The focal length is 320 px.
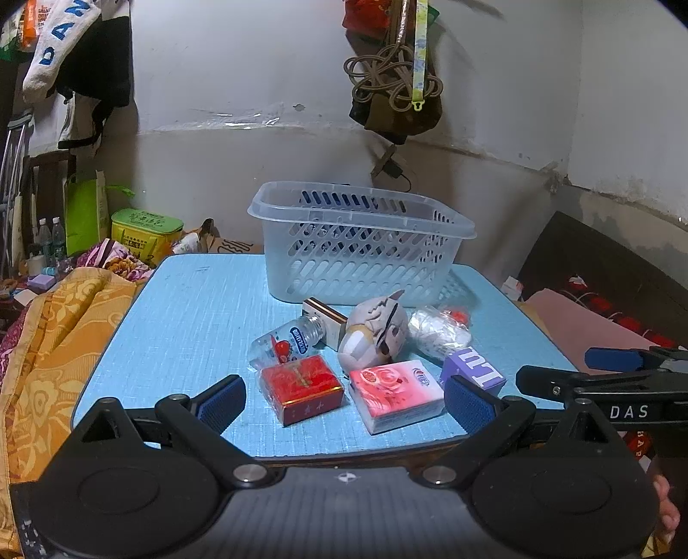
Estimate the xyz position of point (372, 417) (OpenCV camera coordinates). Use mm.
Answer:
(23, 88, 238)

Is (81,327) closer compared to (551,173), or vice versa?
(81,327)

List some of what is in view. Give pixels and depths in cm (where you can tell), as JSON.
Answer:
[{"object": "pink tissue pack", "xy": [396, 394], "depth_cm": 25.5}, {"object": "red box", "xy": [301, 389], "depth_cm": 25.4}, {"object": "green tin", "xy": [144, 230], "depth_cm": 93.7}, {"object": "white wrapped roll", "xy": [434, 331], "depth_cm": 32.0}, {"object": "clear slotted basket", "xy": [361, 250]}, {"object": "small bottle", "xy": [286, 346], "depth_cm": 29.1}]

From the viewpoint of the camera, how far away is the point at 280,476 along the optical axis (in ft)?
0.20

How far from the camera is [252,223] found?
115.2 centimetres

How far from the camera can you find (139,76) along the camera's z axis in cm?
78.3

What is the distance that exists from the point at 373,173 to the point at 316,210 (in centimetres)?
85.8

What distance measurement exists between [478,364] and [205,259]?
438 mm

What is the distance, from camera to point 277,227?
34.4cm

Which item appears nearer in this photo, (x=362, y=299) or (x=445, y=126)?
(x=362, y=299)

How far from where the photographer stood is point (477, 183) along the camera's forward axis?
1156 millimetres

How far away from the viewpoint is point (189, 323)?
0.34 metres

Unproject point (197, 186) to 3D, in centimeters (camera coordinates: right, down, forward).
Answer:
(-54.5, -44.0, 104.7)

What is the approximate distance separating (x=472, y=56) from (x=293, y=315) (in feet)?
4.03

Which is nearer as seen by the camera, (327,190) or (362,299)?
(362,299)

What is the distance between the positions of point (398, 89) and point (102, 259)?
103.1 cm

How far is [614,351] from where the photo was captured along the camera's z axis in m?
0.19

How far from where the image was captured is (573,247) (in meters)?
1.06
